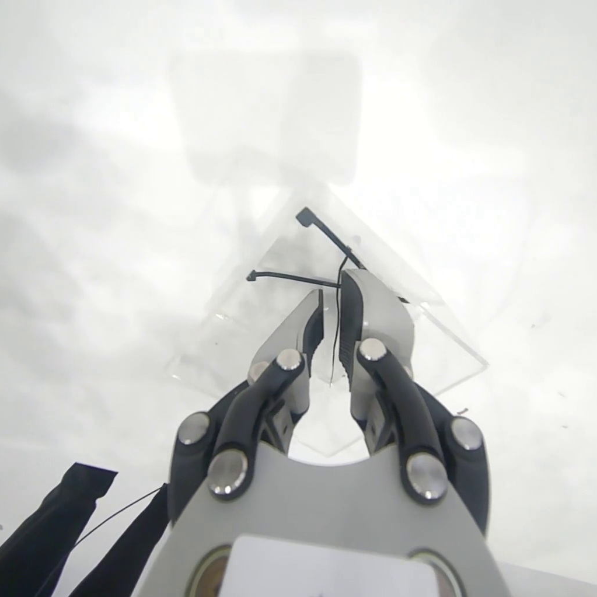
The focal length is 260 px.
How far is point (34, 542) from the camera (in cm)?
67.2
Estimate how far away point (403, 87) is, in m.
0.090
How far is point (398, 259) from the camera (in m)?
0.122
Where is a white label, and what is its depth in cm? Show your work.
Location: (272, 576)
Opposite edges: (224, 575), (435, 575)
Size in the image = 435 - 224 = 211 px
Actual size ≈ 3.7 cm
Depth = focal length × actual size / size in the image = 260 × 3.7 / 211 = 4.6 cm
